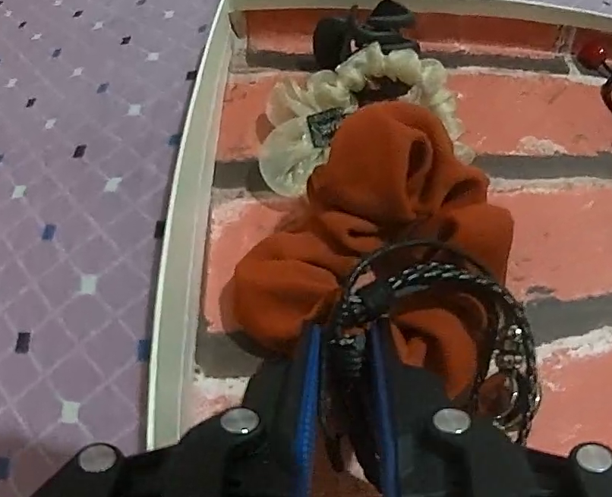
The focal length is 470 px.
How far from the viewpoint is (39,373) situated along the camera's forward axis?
14.9 cm

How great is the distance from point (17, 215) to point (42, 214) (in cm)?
1.4

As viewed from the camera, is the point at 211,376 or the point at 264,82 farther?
the point at 264,82

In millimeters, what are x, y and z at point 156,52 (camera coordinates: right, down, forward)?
(-91, -114, 252)

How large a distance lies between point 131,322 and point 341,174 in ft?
0.30

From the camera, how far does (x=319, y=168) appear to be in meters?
0.14

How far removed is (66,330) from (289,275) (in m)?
0.09

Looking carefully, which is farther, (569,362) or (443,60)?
(443,60)

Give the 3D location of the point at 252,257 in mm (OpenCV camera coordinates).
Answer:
(-17, 3, 146)

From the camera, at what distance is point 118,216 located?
0.19 metres

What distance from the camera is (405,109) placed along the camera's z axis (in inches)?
5.33

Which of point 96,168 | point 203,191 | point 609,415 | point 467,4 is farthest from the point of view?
point 467,4

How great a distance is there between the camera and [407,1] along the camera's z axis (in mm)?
225

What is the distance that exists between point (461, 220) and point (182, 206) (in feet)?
0.29

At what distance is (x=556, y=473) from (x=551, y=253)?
0.414 ft

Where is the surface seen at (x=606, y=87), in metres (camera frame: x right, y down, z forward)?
(0.178, -0.093, 0.225)

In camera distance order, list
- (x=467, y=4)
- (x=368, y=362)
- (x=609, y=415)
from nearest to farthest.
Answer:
1. (x=368, y=362)
2. (x=609, y=415)
3. (x=467, y=4)

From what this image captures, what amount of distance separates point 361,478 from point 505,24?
24.8 centimetres

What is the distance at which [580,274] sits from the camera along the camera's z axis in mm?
166

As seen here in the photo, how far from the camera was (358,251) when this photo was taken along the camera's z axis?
0.452ft

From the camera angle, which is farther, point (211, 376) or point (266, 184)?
point (266, 184)

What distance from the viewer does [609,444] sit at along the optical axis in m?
0.13

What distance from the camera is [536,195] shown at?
0.19 meters
